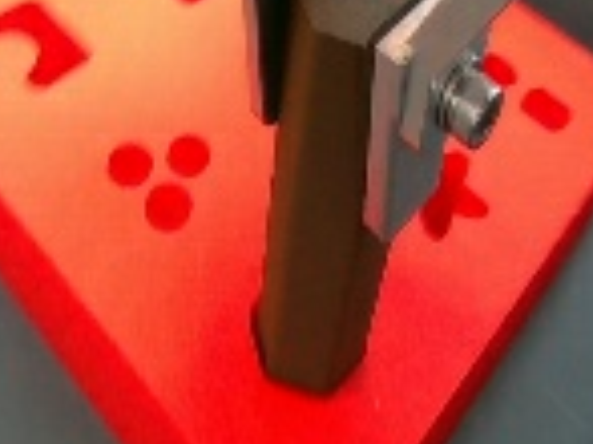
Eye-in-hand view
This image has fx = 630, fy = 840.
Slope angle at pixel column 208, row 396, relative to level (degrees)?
about 1 degree
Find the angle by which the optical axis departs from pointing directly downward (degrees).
about 45 degrees
